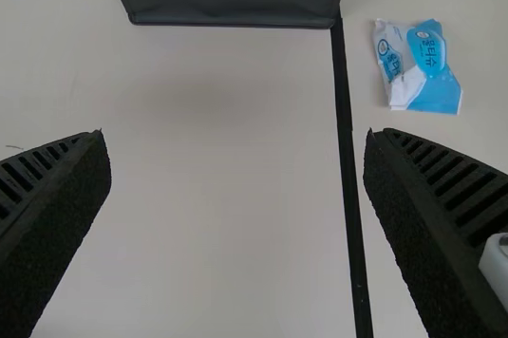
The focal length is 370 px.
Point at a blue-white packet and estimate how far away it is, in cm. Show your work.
Pixel: (420, 83)
Endpoints: (382, 76), (446, 58)
Size in the image = √((446 − 382)² + (76 − 58)²) = 66 px
Real size ≈ 7.8 cm
Distance = focal length × real size / size in the image = 370 × 7.8 / 66 = 43.7 cm
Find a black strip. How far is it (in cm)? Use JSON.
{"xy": [363, 320], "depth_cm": 38.1}
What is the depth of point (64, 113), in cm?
47.8
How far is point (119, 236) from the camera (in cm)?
41.4
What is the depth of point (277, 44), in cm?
52.8
